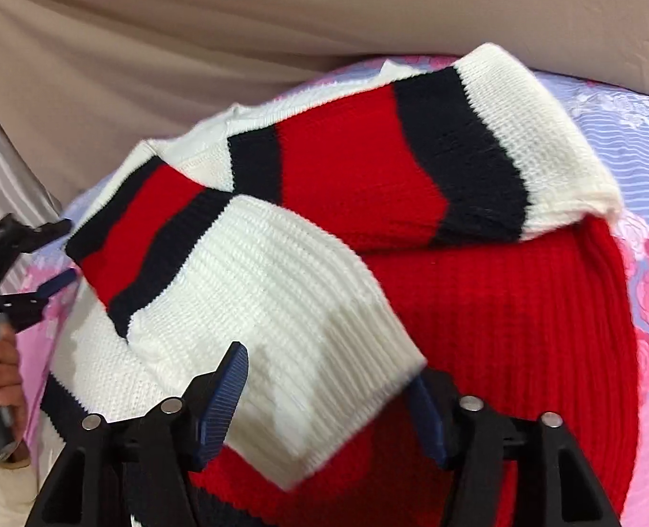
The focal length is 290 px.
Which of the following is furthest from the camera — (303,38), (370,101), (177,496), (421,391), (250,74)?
(250,74)

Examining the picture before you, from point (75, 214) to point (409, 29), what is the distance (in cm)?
63.2

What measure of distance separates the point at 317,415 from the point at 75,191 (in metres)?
0.833

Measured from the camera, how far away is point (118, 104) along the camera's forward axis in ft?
1.294

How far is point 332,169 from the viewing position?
0.179 m

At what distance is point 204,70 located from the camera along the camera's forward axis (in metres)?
0.349

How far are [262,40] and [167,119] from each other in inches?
10.54

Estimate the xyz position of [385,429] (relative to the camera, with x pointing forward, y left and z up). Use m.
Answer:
(0.100, -0.024, -0.065)

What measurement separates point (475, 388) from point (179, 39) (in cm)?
50.1

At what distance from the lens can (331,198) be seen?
165 millimetres

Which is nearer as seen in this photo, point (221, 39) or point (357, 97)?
point (357, 97)

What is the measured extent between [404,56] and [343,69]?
0.087 metres

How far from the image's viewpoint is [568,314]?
0.326ft

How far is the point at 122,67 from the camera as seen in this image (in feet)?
1.057

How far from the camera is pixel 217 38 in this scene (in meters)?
0.290

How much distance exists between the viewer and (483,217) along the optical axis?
0.128 metres

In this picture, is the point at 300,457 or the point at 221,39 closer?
the point at 300,457

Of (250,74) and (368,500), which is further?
(250,74)

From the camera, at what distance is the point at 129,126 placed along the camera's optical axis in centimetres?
44.6

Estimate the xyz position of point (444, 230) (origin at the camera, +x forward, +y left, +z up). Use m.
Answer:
(0.135, -0.059, 0.017)

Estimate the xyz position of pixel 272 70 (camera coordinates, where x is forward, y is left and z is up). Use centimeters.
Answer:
(34.8, 7.3, 27.6)

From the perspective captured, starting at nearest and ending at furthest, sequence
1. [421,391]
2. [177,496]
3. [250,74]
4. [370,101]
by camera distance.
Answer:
[177,496], [421,391], [370,101], [250,74]

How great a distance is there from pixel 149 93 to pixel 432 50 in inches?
17.91
